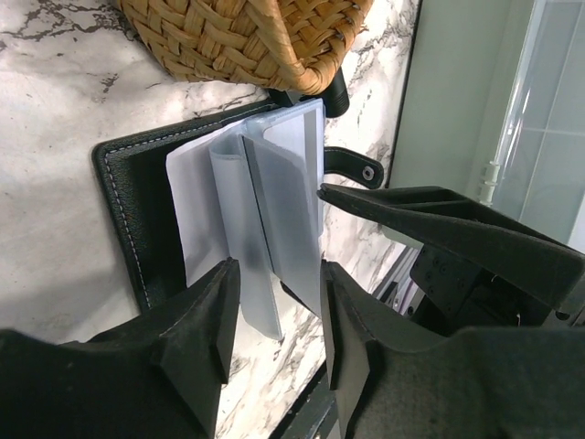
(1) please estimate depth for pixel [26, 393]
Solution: Roughly 35 mm.
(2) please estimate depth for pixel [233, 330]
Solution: Roughly 129 mm.
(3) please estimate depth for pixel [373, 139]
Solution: Roughly 356 mm.
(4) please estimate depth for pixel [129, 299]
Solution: Roughly 147 mm.
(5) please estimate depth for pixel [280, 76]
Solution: Roughly 104 mm.
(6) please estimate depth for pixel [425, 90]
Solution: Roughly 392 mm.
